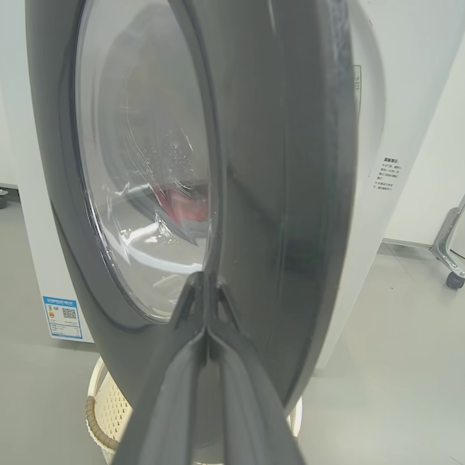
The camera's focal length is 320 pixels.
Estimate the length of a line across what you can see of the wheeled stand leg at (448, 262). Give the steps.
Actual span ≈ 22.3 cm
Endpoints: (444, 221), (452, 288)
Span in the image = √((452 − 444)² + (288 − 221)²) = 67 px
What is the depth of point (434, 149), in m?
0.929
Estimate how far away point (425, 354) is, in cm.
71.4
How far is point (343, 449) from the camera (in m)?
0.503
